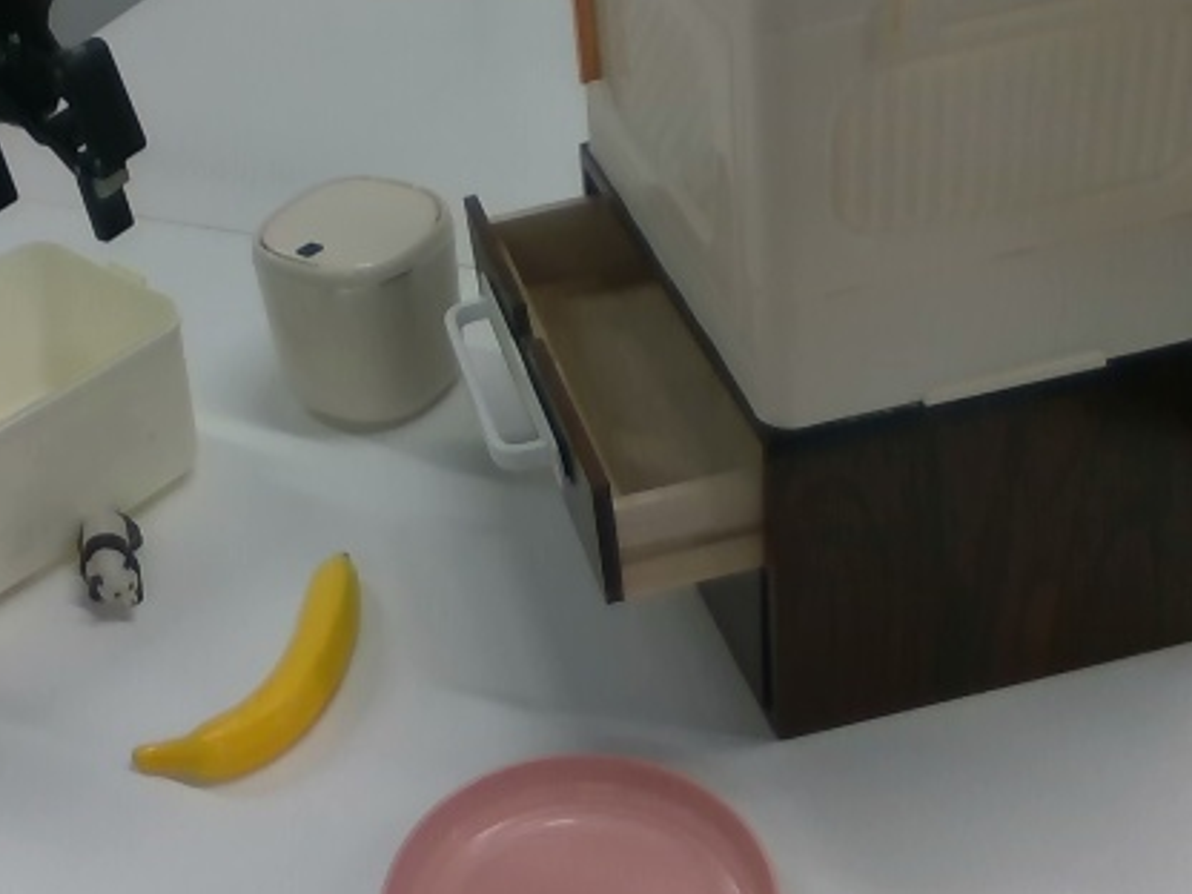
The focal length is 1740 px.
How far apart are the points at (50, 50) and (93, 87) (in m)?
0.033
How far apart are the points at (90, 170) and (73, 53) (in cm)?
6.1
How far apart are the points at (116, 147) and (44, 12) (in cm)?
7.2
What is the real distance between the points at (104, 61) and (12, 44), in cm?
4.6
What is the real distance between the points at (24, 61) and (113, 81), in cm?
4.3
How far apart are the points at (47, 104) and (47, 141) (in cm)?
2.1
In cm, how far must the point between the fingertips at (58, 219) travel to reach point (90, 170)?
7.1
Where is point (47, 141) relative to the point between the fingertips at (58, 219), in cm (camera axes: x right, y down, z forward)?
0.7, -3.3, -6.3
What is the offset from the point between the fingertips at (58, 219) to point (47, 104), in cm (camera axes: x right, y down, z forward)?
0.6, -5.2, -5.6
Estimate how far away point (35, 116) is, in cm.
84.3
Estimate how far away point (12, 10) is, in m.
0.818
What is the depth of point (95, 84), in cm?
82.3
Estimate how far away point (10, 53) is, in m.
0.833
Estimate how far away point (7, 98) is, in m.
0.842
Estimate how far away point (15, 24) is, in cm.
82.1
